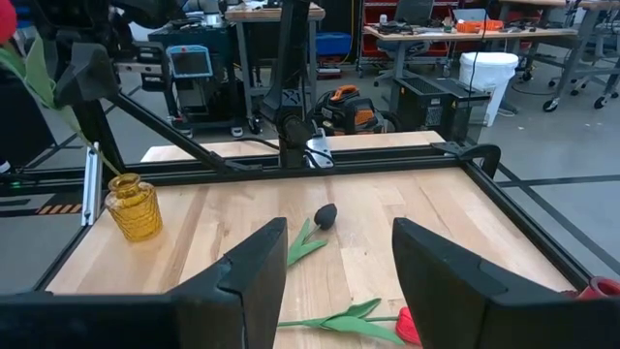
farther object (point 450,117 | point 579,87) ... point 579,87
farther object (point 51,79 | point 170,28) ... point 170,28
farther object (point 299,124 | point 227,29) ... point 227,29
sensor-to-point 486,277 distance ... 0.2 ft
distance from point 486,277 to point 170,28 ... 9.5 ft
